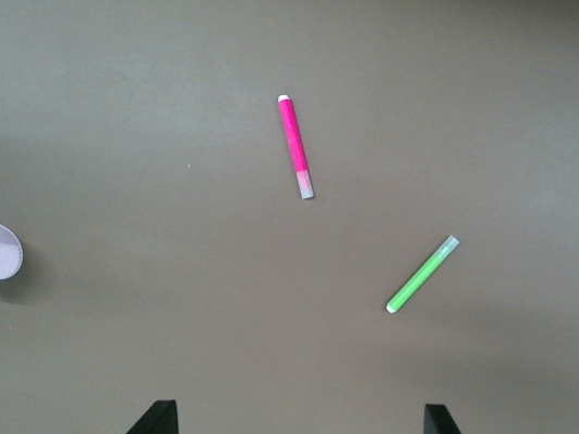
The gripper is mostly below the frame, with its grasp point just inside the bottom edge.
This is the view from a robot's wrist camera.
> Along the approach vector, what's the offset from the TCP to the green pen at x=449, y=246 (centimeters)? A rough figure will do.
Approximately 39 centimeters.
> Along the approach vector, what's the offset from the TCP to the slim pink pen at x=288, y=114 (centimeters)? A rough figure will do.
Approximately 40 centimeters.
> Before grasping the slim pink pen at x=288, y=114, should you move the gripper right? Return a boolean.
False
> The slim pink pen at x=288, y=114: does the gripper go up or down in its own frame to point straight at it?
For pointing at the slim pink pen at x=288, y=114, the required vertical shift in the tool frame is up.
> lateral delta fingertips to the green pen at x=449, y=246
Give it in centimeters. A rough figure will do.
17 centimeters to the right to line up with the green pen at x=449, y=246.
